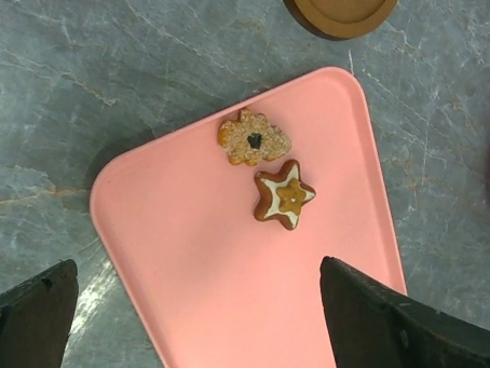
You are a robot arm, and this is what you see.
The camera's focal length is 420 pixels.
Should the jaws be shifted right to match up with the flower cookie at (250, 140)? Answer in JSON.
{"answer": true}
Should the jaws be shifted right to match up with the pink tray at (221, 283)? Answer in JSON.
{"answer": true}
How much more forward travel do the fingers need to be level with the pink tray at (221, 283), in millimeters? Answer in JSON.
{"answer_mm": 86}
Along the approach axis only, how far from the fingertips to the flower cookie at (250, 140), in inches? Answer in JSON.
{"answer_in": 5.8}
